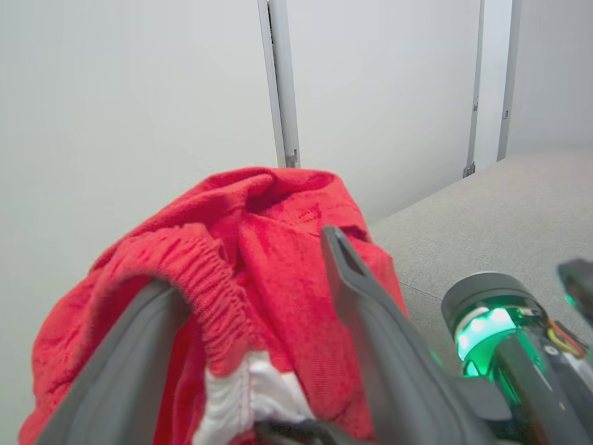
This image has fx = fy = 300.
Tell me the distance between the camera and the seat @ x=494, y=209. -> Close to 64 cm.
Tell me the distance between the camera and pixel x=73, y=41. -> Close to 44 cm.
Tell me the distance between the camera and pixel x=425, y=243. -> Close to 57 cm.
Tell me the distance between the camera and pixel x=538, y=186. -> Close to 72 cm.
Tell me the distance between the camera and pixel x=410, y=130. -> Close to 113 cm.
